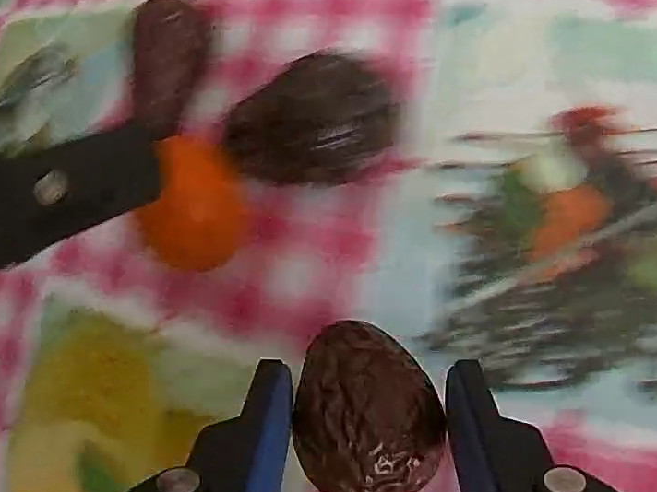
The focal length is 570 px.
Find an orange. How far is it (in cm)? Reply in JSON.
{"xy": [193, 228], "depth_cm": 14.3}
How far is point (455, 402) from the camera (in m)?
0.108
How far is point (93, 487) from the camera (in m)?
0.159
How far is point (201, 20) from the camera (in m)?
0.177
